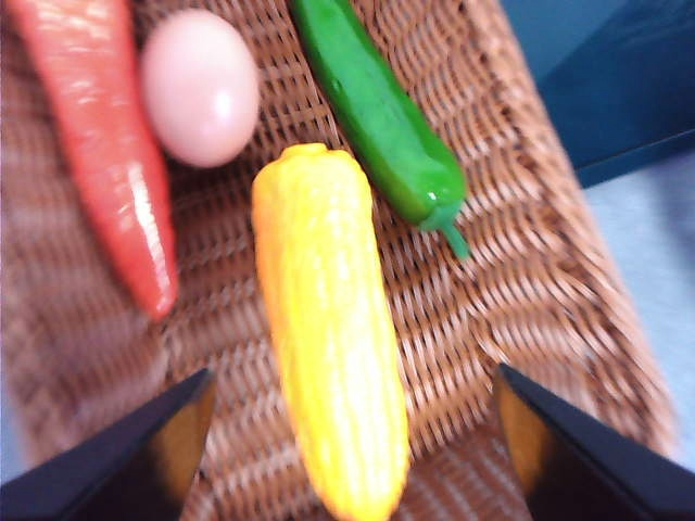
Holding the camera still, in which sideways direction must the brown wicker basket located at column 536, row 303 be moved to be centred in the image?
left
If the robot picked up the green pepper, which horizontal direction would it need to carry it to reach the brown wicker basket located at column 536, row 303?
right
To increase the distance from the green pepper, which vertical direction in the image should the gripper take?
down
